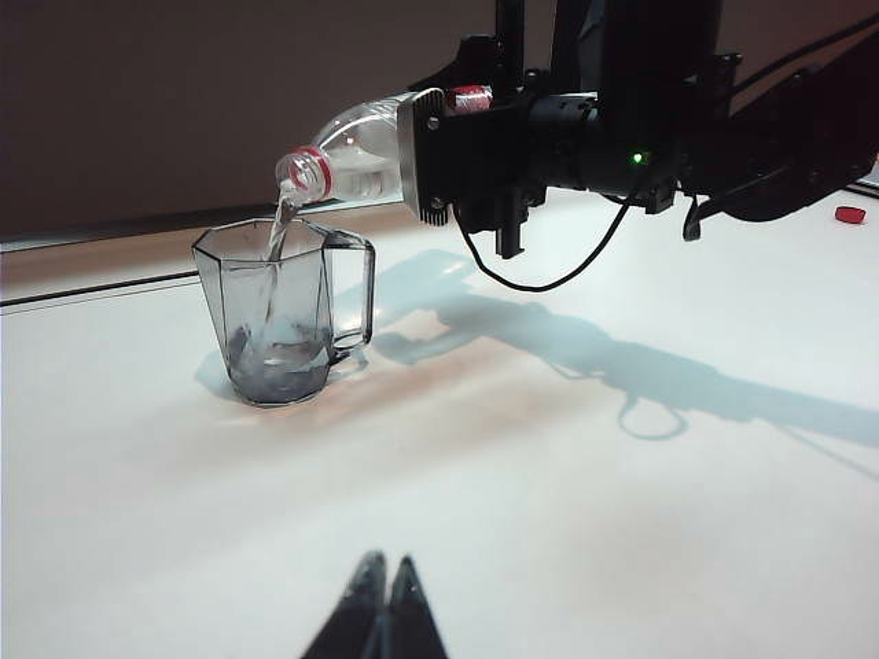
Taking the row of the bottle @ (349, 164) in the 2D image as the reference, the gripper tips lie below it.
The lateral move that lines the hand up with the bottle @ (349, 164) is 5.6 cm left.
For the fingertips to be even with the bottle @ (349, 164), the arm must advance 31.9 cm.
